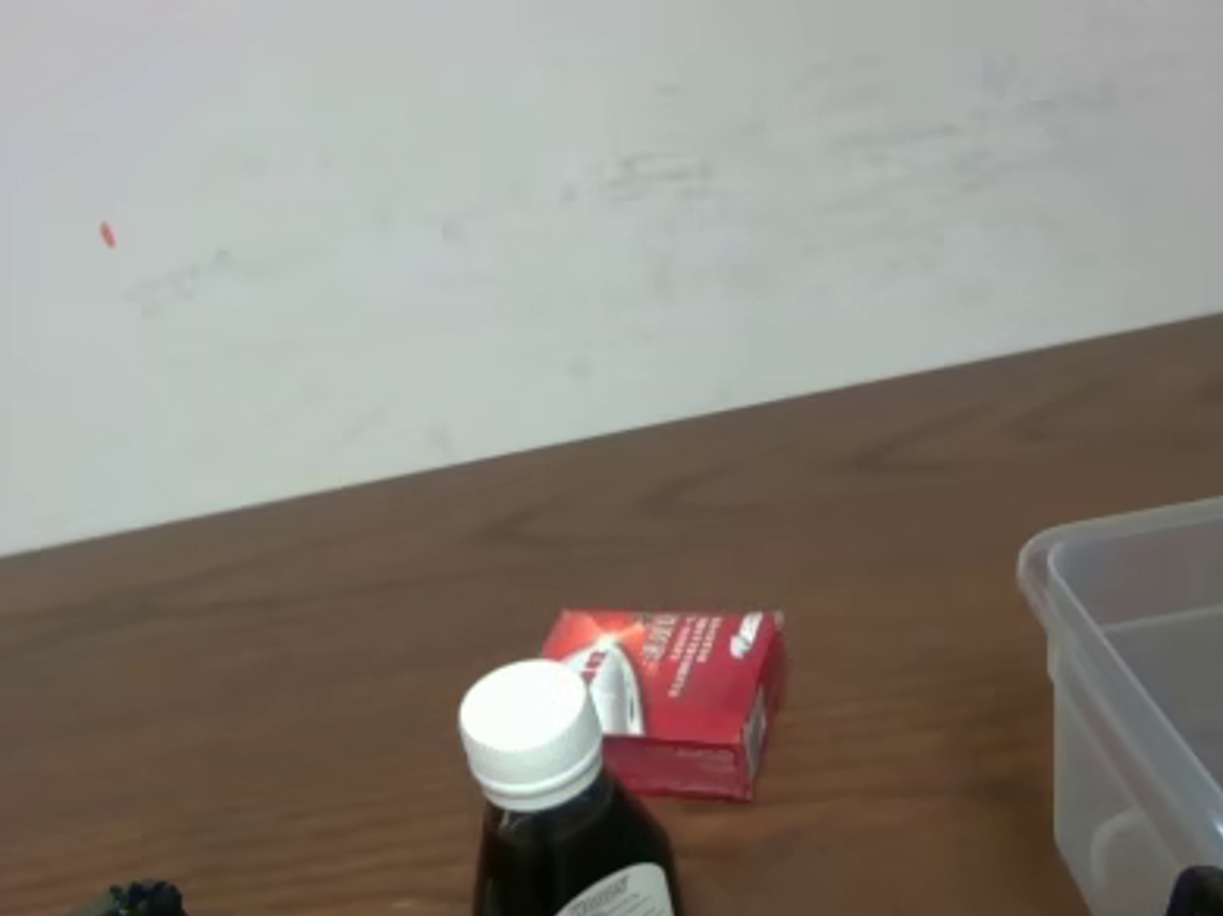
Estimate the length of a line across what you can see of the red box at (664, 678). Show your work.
Physical size ~ 6.7 cm
Opposite edges: (664, 613), (664, 795)
Apparent size = 795 - 613 = 182 px
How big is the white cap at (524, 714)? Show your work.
Physical size ~ 3.3 cm
Opposite edges: (508, 665), (554, 805)
Apparent size = sqrt((554 - 508)**2 + (805 - 665)**2) = 147 px
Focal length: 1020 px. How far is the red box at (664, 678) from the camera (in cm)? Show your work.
Depth = focal length * physical size / apparent size = 1020 * 6.7 / 182 = 37.5 cm
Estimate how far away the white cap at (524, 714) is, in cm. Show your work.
Depth = focal length * physical size / apparent size = 1020 * 3.3 / 147 = 22.9 cm
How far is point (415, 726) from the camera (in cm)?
40.3
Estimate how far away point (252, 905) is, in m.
0.335
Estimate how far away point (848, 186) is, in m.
0.554
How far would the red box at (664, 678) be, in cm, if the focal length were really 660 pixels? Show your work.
Depth = focal length * physical size / apparent size = 660 * 6.7 / 182 = 24.3 cm
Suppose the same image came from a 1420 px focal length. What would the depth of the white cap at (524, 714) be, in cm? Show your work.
Depth = focal length * physical size / apparent size = 1420 * 3.3 / 147 = 31.9 cm
